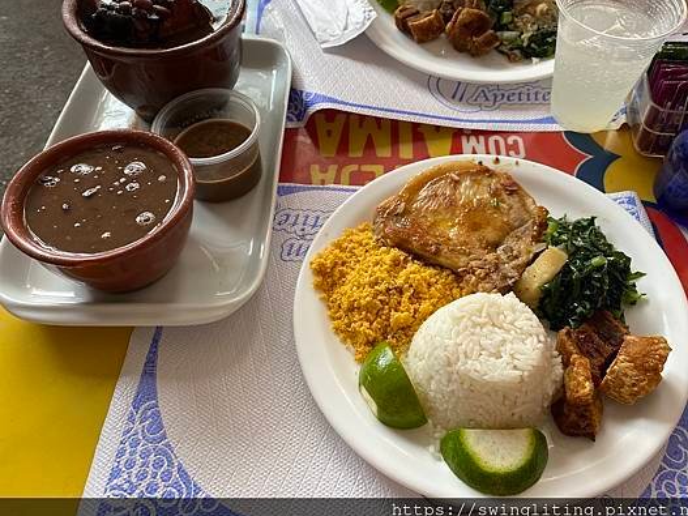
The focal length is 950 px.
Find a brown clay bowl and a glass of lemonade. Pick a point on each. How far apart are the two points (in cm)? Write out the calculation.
Brown clay bowl: at (162, 64), depth ≈ 68.9 cm
Glass of lemonade: at (607, 38), depth ≈ 68.2 cm
Offset in the image plane ≈ 32.0 cm
Depth offset = 68.9 − 68.2 = 0.7 cm
Distance = √(offset in the image plane² + depth offset²) = √(32.0² + 0.7²) = 32.0 cm
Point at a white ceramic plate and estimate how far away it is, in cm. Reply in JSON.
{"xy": [564, 453], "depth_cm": 58.2}
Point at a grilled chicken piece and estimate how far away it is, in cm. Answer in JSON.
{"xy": [465, 224], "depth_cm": 68.2}
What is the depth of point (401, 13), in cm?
84.1
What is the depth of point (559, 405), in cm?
59.6
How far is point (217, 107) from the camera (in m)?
0.731
